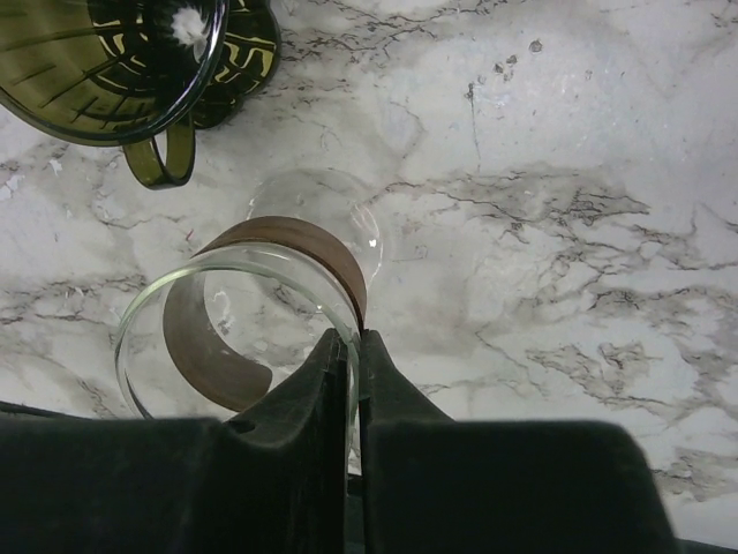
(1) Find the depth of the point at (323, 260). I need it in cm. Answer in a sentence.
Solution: Seen from the camera, the point at (323, 260) lies at a depth of 15.2 centimetres.
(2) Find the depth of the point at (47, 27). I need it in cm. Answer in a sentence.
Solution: Seen from the camera, the point at (47, 27) lies at a depth of 18.6 centimetres.
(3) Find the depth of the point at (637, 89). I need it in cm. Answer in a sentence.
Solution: Seen from the camera, the point at (637, 89) lies at a depth of 21.5 centimetres.
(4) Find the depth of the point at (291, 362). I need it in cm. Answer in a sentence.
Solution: Seen from the camera, the point at (291, 362) lies at a depth of 28.5 centimetres.
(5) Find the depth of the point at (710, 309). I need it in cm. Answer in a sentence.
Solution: Seen from the camera, the point at (710, 309) lies at a depth of 24.7 centimetres.
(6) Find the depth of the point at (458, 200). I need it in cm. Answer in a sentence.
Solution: Seen from the camera, the point at (458, 200) lies at a depth of 24.1 centimetres.
